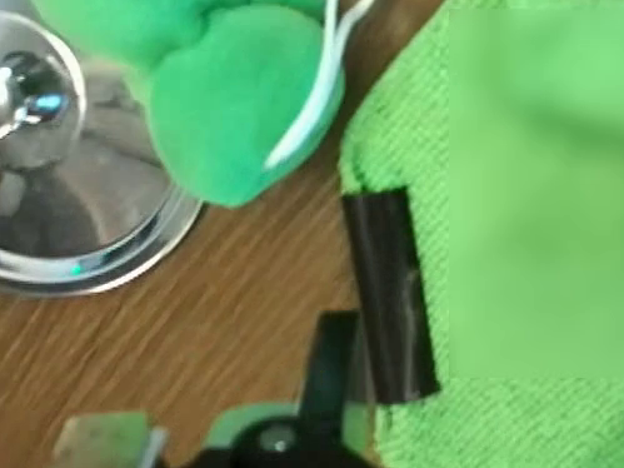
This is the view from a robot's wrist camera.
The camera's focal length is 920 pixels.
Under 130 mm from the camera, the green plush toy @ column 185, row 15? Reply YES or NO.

NO

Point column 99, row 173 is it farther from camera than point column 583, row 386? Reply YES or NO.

YES

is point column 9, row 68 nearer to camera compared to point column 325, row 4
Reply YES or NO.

NO

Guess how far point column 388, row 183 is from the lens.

Approx. 201 mm

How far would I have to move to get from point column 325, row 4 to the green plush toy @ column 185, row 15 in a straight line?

Approx. 28 mm

